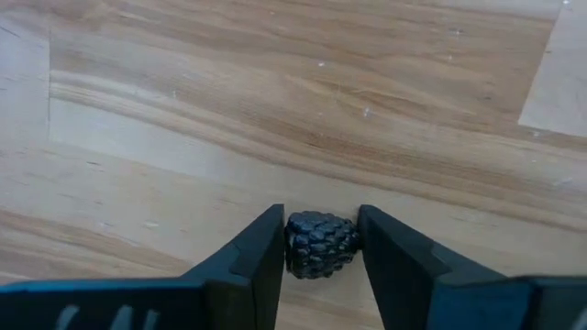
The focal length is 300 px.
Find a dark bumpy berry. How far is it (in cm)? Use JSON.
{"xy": [319, 246], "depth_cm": 9.6}
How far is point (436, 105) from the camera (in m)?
0.10
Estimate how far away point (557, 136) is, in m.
0.10
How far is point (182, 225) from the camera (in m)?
0.12
